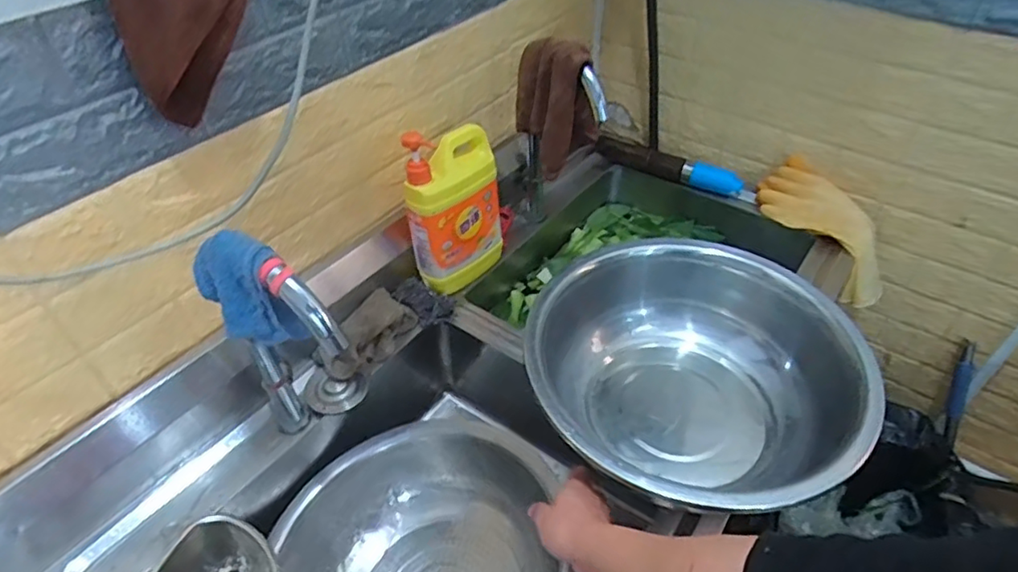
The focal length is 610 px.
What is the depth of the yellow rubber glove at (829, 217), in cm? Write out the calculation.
Opposite edges: (773, 170), (882, 293)
Physical size ≈ 28.7 cm
Size in pixels = √((882 − 773)² + (293 − 170)²) = 164 px
Distance = focal length × physical size ÷ size in pixels = 610 × 28.7 ÷ 164 = 106.8 cm
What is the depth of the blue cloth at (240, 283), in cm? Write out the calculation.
Opposite edges: (221, 230), (268, 345)
Physical size ≈ 11.0 cm
Size in pixels = √((268 − 221)² + (345 − 230)²) = 124 px
Distance = focal length × physical size ÷ size in pixels = 610 × 11.0 ÷ 124 = 54.1 cm
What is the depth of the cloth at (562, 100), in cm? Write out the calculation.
Opposite edges: (539, 39), (554, 180)
Physical size ≈ 21.1 cm
Size in pixels = √((554 − 539)² + (180 − 39)²) = 142 px
Distance = focal length × physical size ÷ size in pixels = 610 × 21.1 ÷ 142 = 90.6 cm
